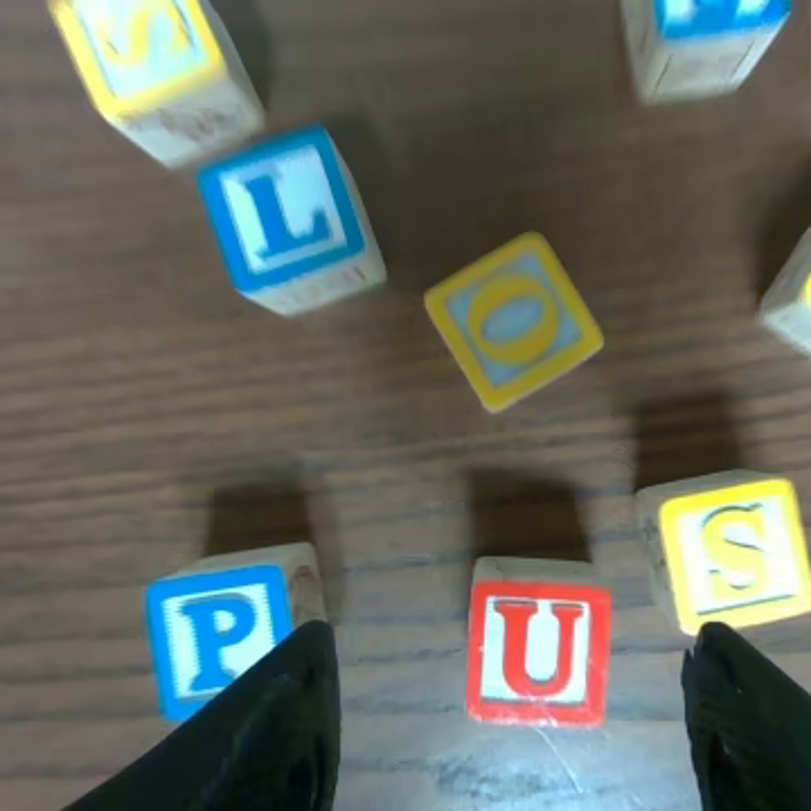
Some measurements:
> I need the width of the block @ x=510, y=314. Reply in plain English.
About 1.2 inches, judging by the image.
